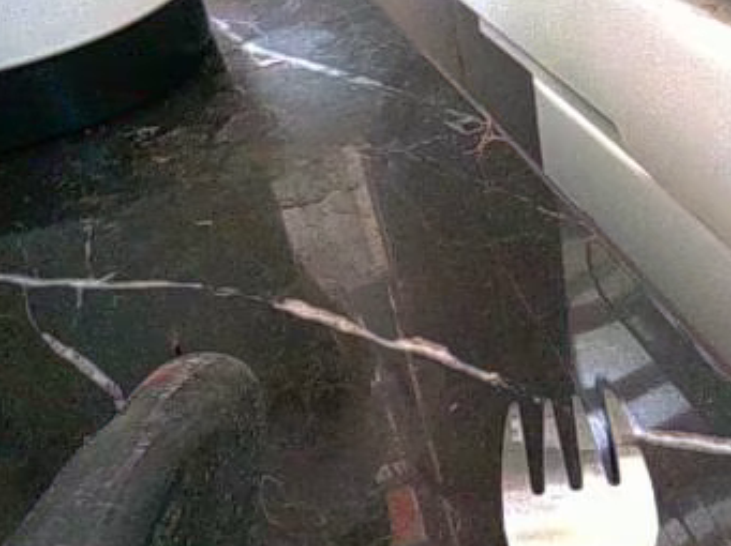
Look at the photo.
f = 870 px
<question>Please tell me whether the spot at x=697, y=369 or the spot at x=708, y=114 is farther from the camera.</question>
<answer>spot at x=708, y=114</answer>
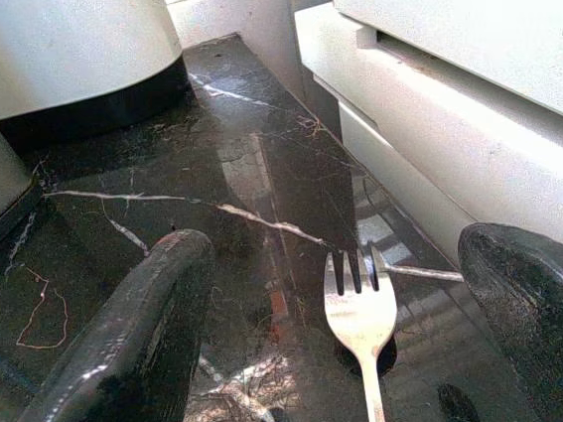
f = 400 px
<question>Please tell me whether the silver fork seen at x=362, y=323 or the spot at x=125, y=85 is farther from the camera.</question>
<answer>spot at x=125, y=85</answer>
